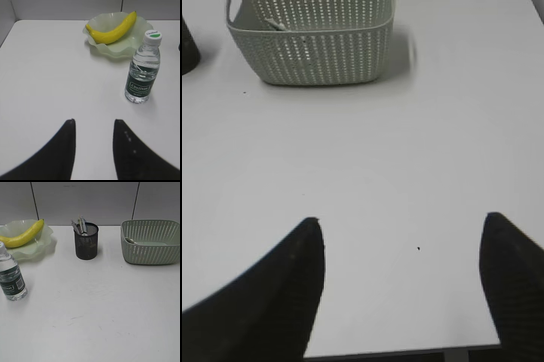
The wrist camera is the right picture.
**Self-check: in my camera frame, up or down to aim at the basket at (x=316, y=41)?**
Up, toward the basket at (x=316, y=41).

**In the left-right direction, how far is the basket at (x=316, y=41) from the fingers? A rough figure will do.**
Should be 4 in left.

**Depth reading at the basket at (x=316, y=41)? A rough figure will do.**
Roughly 17 in from the viewpoint.

